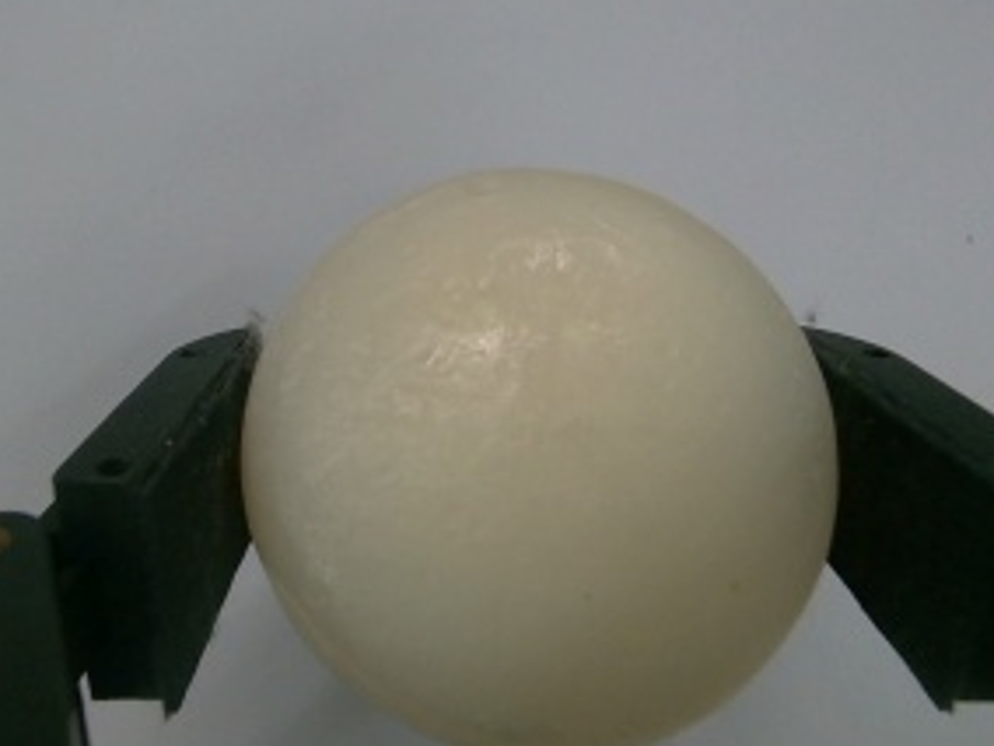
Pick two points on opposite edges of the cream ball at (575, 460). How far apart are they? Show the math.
Physical size ≈ 6.2 cm
Opposite edges: (243, 460), (834, 460)
Size in the image = 834 - 243 = 591 px
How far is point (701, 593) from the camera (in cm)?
7.2
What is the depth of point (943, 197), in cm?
18.0
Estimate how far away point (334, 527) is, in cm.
7.4
